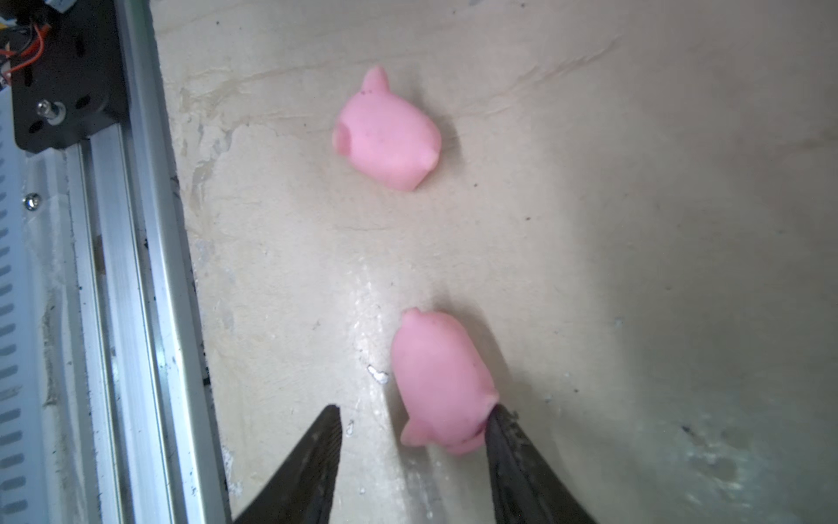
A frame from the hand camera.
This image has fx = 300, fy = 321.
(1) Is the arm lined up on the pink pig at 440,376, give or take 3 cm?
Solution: Yes
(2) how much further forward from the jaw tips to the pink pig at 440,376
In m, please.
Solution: 0.010 m
